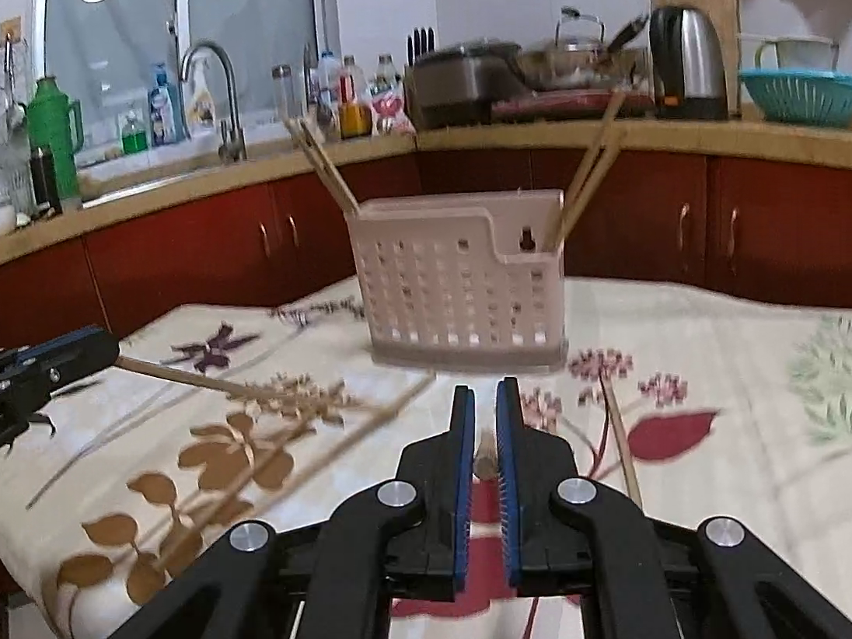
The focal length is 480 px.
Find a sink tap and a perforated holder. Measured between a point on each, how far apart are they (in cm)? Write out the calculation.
Sink tap: at (231, 127), depth ~ 120.1 cm
Perforated holder: at (460, 285), depth ~ 39.5 cm
Offset in the image plane ~ 84.2 cm
Depth offset = 120.1 - 39.5 = 80.6 cm
Straight-line distance = sqrt(offset in the image plane**2 + depth offset**2) = sqrt(84.2**2 + 80.6**2) = 116.6 cm
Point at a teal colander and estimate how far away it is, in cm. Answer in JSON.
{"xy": [788, 96], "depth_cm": 72.6}
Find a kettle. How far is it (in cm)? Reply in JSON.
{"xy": [689, 68], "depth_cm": 74.3}
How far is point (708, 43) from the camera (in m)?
0.731
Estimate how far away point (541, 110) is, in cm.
96.4
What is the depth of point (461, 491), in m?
0.078
